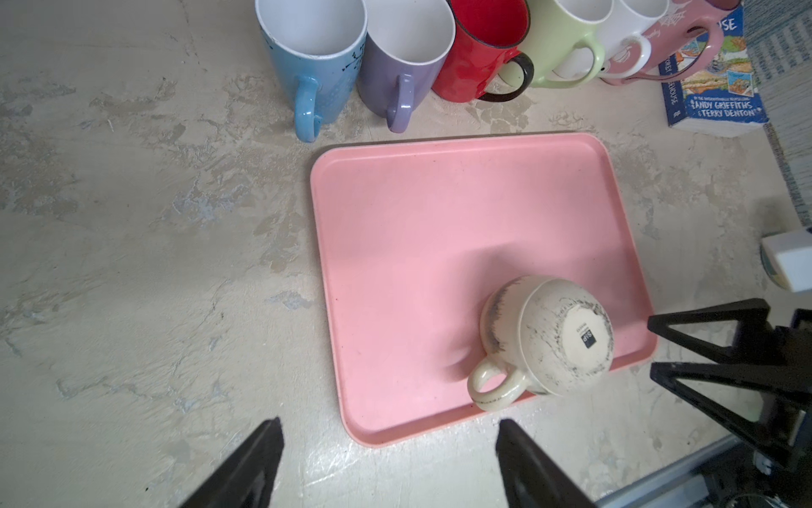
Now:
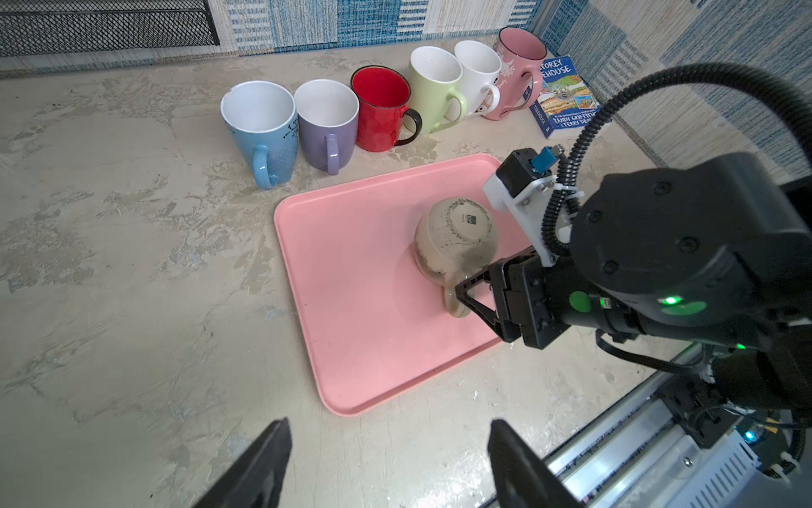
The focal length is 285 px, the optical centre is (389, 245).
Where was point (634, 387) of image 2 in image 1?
[680, 458]
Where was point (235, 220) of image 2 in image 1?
[260, 167]
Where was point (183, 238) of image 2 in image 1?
[193, 180]
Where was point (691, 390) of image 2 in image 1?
[739, 475]
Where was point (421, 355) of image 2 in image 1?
[460, 385]
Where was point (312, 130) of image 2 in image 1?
[381, 60]
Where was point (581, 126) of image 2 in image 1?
[724, 120]
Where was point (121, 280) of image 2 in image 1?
[113, 223]
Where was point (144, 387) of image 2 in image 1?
[140, 366]
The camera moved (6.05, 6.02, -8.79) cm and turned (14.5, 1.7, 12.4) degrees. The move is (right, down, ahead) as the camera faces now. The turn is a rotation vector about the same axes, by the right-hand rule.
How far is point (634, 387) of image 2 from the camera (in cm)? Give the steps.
Same point in image 1: (680, 458)
Lens distortion: small, but non-square pixels can throw off triangulation
Estimated depth ~ 37.1 cm
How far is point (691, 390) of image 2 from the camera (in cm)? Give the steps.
Same point in image 1: (739, 475)
Lens distortion: small, but non-square pixels can throw off triangulation
Estimated depth ~ 37.4 cm
